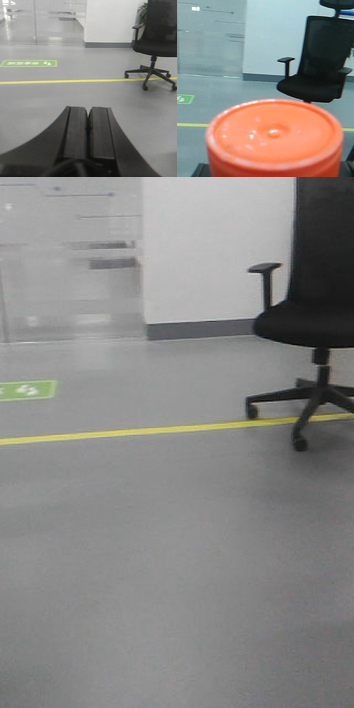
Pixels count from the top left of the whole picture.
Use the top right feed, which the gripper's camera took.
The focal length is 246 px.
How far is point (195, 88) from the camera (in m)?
3.09
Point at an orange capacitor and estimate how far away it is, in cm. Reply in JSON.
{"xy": [274, 159], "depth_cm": 7.1}
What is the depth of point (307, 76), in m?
2.30
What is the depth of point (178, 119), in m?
2.30
